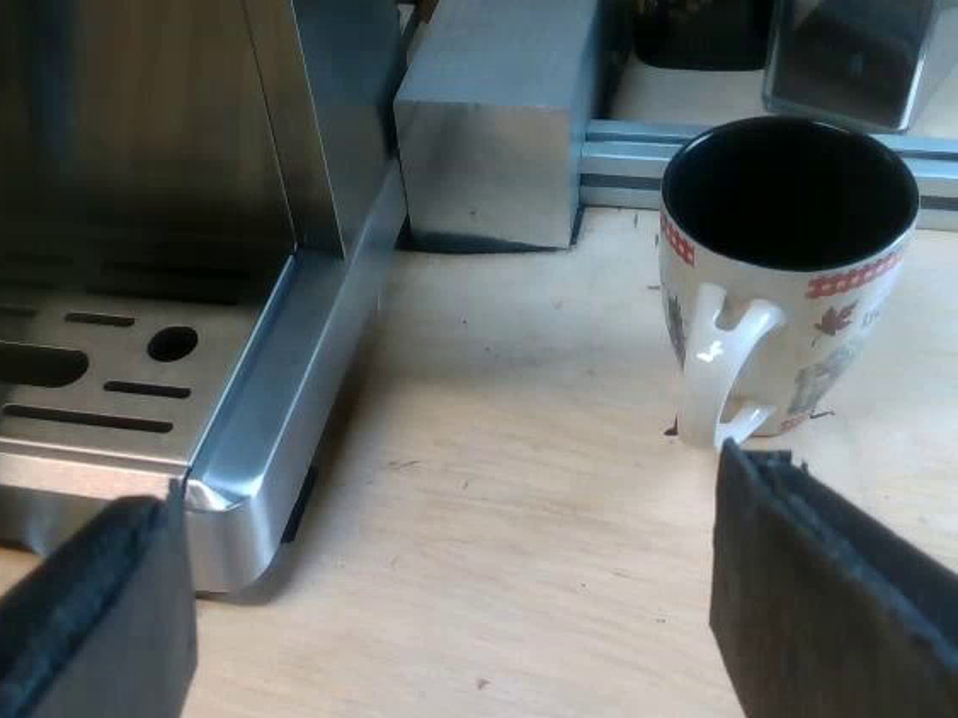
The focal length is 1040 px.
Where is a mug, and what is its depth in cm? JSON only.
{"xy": [824, 341], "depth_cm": 34.3}
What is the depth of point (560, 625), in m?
0.35
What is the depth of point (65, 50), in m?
0.38
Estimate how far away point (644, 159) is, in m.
0.48
